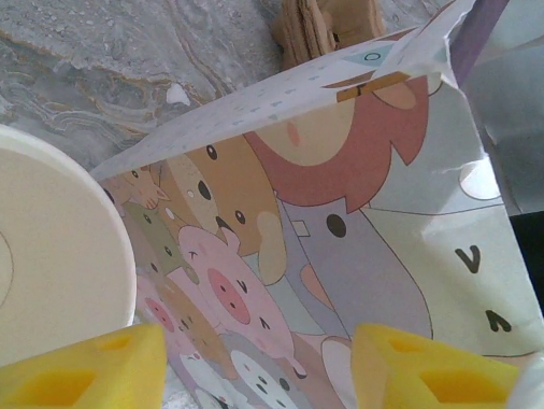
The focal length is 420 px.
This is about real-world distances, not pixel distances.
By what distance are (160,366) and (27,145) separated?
6.7 centimetres

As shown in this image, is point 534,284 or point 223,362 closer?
point 534,284

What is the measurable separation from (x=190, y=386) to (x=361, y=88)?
11.44 inches

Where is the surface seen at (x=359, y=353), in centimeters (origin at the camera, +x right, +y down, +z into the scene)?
(1.8, 3.1, 8.9)

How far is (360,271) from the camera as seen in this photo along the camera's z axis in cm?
12.1

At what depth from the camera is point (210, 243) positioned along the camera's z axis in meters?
0.17

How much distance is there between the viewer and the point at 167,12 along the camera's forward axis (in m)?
0.34

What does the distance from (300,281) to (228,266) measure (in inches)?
1.63

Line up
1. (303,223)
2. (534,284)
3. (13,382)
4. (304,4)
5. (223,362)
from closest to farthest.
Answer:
1. (13,382)
2. (303,223)
3. (534,284)
4. (223,362)
5. (304,4)

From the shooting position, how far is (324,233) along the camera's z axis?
123mm

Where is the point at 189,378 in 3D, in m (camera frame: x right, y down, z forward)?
(-0.059, 0.125, 0.305)

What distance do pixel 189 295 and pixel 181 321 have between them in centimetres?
3.9

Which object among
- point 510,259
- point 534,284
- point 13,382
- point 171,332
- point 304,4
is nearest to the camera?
point 13,382

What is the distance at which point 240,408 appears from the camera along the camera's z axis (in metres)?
0.26

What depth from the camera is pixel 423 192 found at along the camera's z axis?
0.310ft

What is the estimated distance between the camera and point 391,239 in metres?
0.11

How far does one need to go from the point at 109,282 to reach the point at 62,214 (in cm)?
2.9

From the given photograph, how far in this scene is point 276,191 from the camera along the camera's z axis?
12.6 centimetres

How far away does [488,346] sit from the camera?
104mm

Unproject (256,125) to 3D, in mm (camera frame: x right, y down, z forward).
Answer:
(-4, -22, 117)

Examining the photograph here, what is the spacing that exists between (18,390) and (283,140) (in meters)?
0.08

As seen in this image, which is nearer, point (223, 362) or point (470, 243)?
point (470, 243)

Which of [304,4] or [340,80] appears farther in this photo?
[304,4]
